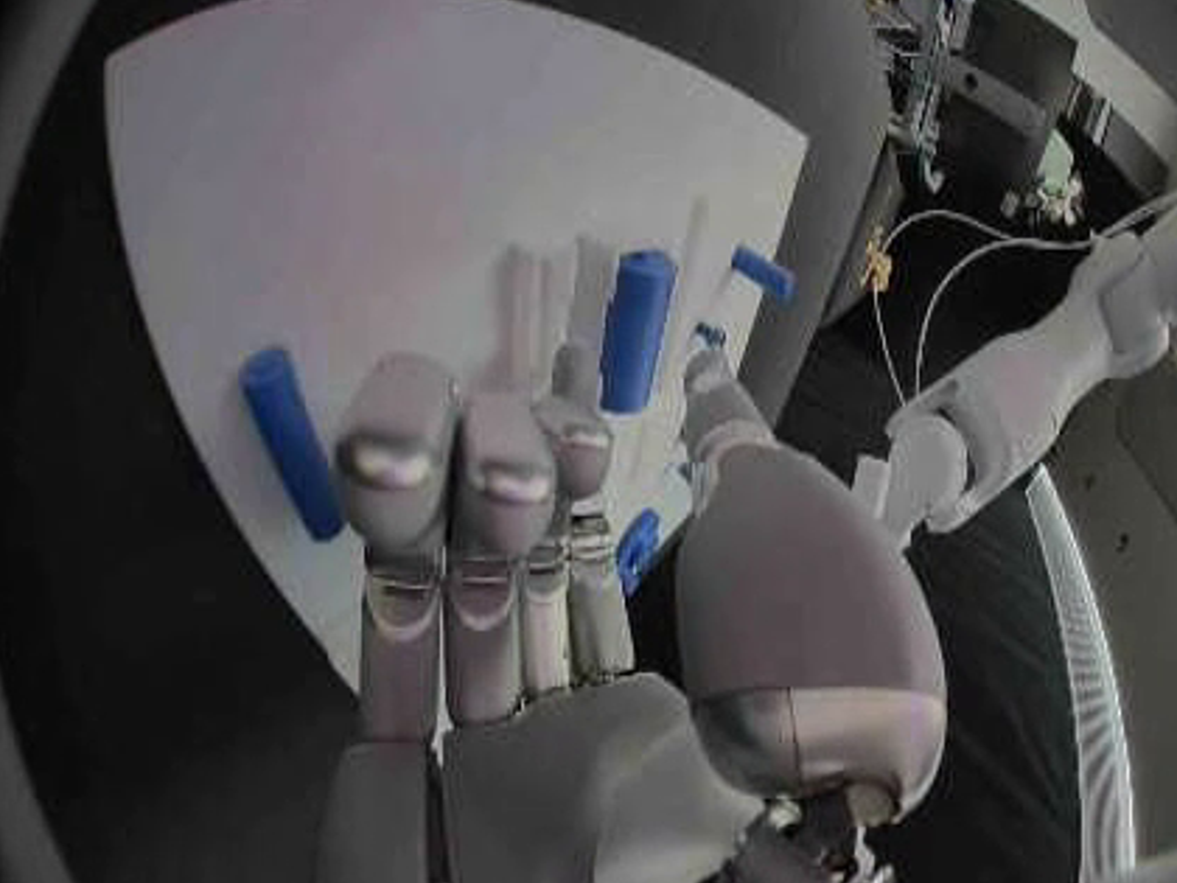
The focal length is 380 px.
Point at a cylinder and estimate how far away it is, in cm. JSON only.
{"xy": [640, 329], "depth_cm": 15.1}
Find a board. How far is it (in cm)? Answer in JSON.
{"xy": [337, 152], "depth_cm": 6.3}
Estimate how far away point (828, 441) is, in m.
1.544
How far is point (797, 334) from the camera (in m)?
0.545
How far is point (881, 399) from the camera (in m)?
1.958
